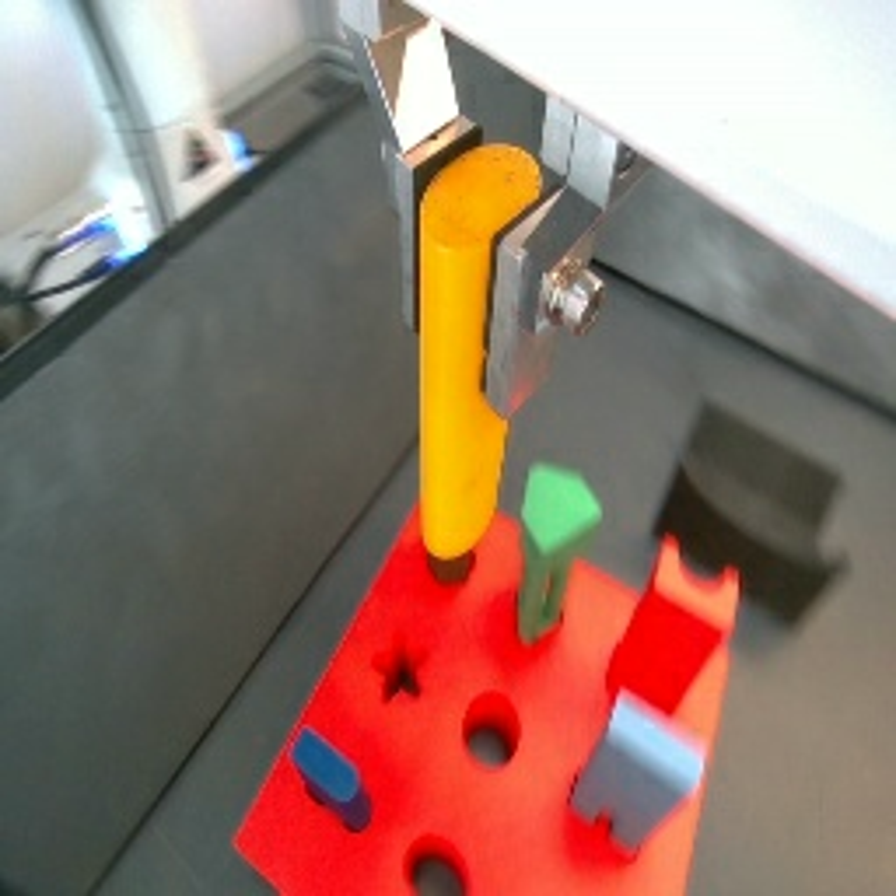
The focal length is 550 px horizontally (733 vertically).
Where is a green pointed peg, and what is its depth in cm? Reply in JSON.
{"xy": [551, 558], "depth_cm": 29.6}
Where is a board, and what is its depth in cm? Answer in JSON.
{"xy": [369, 691], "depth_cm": 35.4}
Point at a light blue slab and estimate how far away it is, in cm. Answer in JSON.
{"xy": [635, 761], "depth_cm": 24.4}
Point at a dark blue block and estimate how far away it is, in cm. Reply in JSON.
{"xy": [334, 782], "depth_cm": 28.0}
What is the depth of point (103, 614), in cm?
35.0
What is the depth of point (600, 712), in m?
0.34
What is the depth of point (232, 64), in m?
0.94
